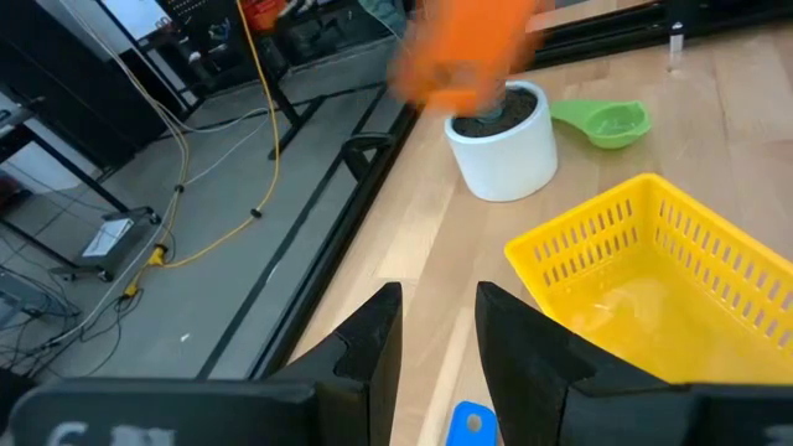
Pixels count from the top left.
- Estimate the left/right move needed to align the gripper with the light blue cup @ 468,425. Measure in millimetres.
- right: 33 millimetres
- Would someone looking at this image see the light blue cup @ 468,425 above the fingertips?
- no
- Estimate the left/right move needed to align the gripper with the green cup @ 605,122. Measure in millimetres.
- right: 188 millimetres
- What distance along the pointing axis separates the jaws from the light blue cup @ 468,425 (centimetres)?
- about 9.9 centimetres
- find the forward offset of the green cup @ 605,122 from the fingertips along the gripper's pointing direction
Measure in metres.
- about 0.302 metres
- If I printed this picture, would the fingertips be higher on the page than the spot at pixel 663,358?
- yes
